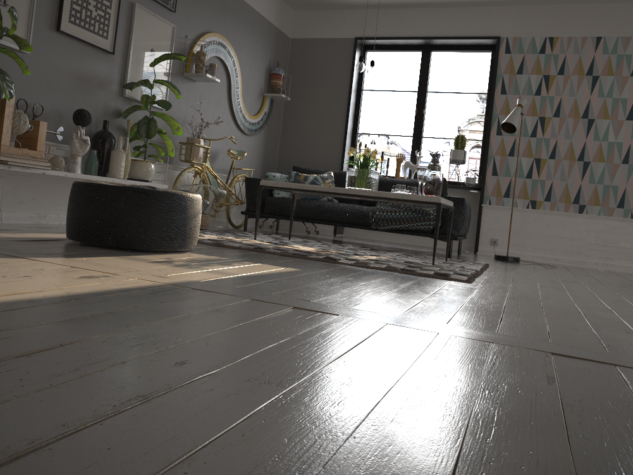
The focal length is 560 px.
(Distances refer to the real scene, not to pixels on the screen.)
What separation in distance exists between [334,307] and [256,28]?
552 cm

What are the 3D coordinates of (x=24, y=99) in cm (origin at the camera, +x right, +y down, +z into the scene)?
(-200, -95, 380)

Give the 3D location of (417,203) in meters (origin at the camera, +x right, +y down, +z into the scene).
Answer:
(0.82, -0.28, 4.57)

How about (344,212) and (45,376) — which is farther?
(344,212)

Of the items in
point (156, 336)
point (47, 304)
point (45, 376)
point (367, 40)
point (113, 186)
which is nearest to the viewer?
point (45, 376)

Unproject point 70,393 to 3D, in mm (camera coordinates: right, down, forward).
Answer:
(-387, 245, 899)

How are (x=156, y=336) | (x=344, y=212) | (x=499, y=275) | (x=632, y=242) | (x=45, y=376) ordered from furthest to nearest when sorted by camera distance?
(x=632, y=242), (x=344, y=212), (x=499, y=275), (x=156, y=336), (x=45, y=376)

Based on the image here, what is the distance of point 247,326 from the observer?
5.00 feet

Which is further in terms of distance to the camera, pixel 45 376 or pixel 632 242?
pixel 632 242

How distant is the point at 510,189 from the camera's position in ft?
21.6

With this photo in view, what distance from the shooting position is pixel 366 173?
4422mm

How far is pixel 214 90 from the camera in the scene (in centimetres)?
596

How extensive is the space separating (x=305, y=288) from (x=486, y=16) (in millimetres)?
5628

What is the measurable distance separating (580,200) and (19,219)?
221 inches

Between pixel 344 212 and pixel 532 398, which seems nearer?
pixel 532 398

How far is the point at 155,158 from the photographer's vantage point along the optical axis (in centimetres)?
478

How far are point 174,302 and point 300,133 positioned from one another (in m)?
6.03

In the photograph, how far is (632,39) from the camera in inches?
240

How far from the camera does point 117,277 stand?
6.76 feet

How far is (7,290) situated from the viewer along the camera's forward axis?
162 centimetres

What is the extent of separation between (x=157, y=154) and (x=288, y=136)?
2.68 metres

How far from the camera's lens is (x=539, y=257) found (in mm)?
6461

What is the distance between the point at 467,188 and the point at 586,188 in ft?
4.28
